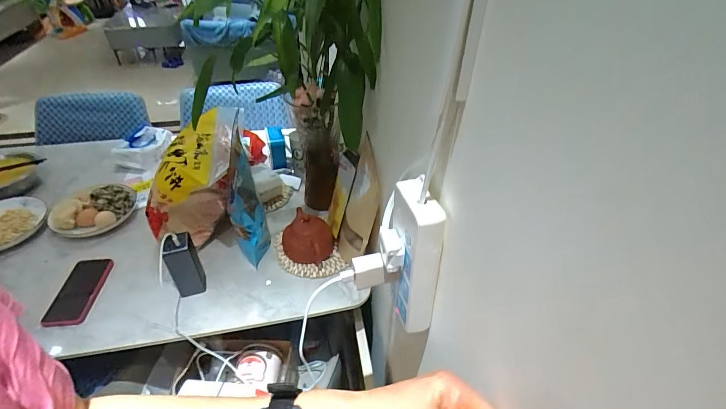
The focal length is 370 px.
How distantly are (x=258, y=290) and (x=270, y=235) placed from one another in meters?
0.149

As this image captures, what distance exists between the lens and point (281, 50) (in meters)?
0.660

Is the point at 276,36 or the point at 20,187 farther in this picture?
the point at 20,187

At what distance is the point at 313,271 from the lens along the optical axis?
0.795 meters

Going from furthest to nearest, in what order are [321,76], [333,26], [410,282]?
[321,76], [333,26], [410,282]

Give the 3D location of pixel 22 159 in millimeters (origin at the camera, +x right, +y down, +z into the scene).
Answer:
(-938, -123, 1016)

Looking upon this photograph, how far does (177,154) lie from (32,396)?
616mm

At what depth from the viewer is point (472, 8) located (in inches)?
10.48

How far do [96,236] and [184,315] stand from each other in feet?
1.129

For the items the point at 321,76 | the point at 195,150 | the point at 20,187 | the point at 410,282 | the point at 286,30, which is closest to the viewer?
the point at 410,282

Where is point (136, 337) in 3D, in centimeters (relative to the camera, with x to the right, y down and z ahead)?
(-41.7, 24.5, 68.1)

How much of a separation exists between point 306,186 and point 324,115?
29.5cm

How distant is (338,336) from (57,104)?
1.247 metres

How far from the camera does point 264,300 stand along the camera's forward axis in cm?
75.5

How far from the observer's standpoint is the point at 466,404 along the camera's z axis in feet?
1.006

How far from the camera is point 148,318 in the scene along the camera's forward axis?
0.717 metres

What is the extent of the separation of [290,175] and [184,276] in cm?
40.2

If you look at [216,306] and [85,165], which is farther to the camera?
[85,165]

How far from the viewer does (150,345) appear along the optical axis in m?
0.688

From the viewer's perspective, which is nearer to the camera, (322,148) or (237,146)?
(237,146)

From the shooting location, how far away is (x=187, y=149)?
77.1 cm

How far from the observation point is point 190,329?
0.694 m

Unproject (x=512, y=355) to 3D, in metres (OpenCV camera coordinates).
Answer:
(0.241, 0.243, 0.608)
